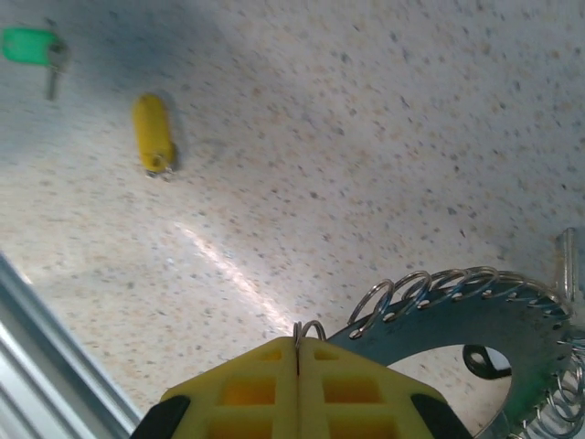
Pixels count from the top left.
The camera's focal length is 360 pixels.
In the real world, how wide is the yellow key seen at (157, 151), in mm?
22mm
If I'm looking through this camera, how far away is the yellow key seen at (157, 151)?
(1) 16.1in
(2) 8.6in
(2) 8.6in
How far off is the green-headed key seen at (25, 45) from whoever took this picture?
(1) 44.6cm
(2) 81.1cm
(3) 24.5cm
(3) 24.5cm
